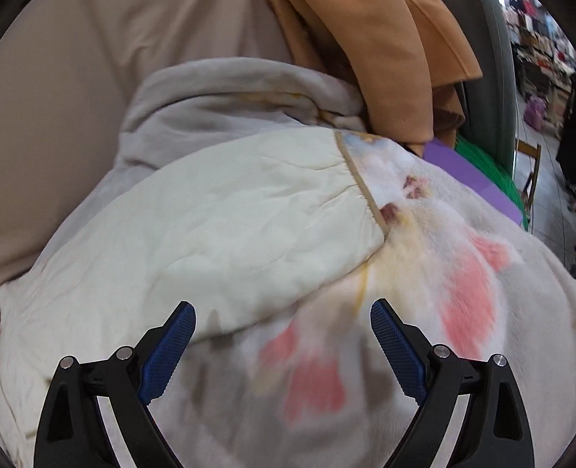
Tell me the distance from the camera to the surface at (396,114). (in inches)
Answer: 9.9 inches
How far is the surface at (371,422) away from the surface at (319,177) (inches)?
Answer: 7.1 inches
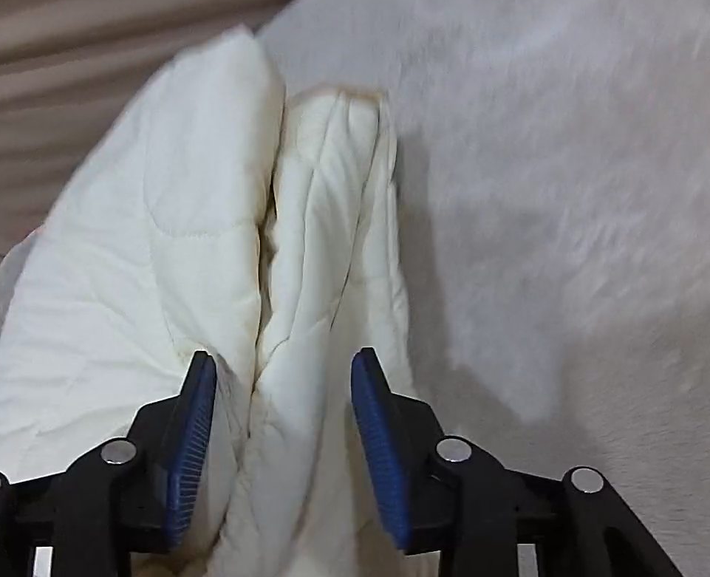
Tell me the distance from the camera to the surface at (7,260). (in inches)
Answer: 23.7 inches
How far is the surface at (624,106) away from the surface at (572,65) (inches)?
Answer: 1.6 inches
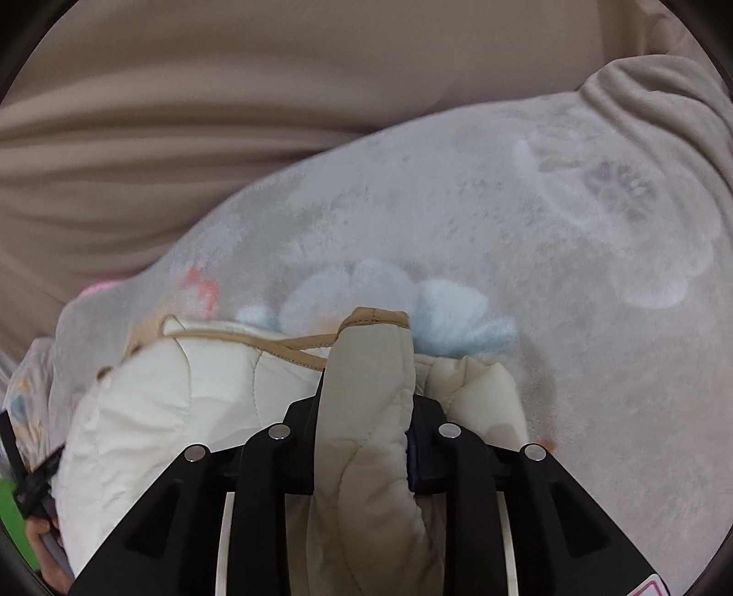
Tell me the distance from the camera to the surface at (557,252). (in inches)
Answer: 5.6 inches
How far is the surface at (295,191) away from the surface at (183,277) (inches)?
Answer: 5.7 inches
